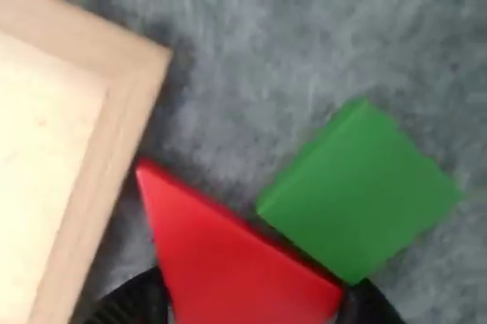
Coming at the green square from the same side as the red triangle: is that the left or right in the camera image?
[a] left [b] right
a
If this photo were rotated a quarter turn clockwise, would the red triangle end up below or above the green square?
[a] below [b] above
b
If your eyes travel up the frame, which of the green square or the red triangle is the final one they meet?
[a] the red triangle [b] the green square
b
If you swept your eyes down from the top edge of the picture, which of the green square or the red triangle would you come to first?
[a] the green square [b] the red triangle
a
